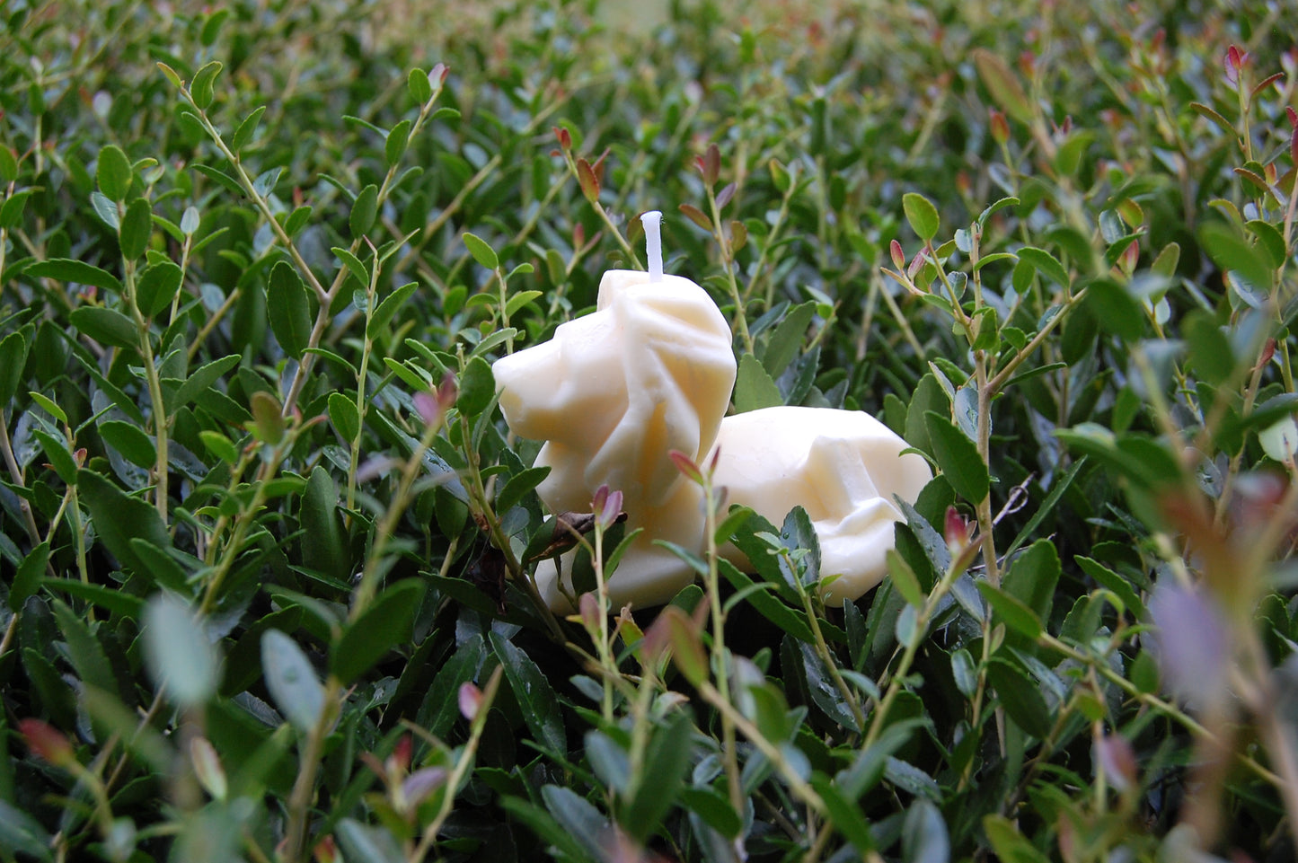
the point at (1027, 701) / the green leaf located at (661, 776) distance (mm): 72
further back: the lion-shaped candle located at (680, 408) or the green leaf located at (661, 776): lion-shaped candle
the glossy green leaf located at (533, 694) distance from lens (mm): 292
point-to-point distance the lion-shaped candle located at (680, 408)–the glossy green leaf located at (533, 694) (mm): 65
